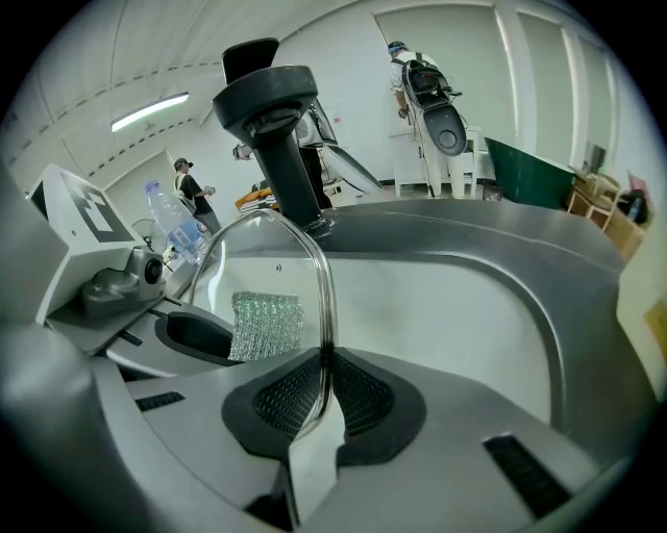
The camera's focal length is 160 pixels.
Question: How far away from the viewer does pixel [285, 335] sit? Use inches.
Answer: 3 inches

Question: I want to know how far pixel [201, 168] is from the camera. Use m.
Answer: 2.30 metres

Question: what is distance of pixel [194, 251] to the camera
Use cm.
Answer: 25 centimetres

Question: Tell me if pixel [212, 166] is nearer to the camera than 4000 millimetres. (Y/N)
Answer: Y

